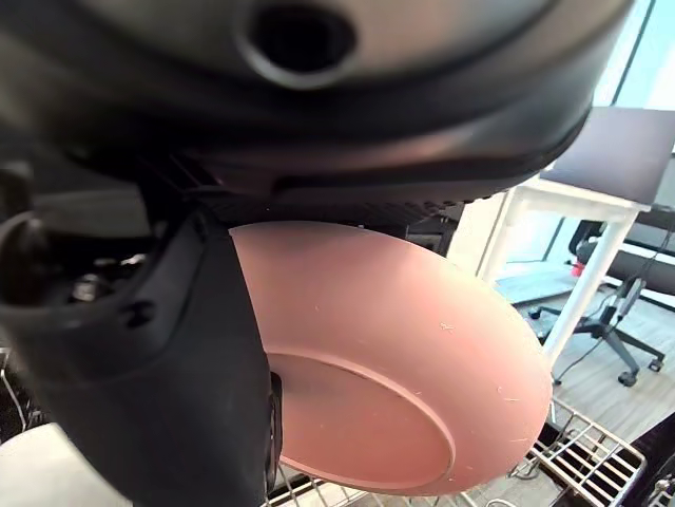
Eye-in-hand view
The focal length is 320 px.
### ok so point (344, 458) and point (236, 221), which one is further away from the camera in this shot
Point (344, 458)

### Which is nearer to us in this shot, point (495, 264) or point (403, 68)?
Point (403, 68)

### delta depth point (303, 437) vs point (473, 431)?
5.0 centimeters

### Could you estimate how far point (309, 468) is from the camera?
17.1 centimeters

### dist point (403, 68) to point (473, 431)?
10.8 centimeters

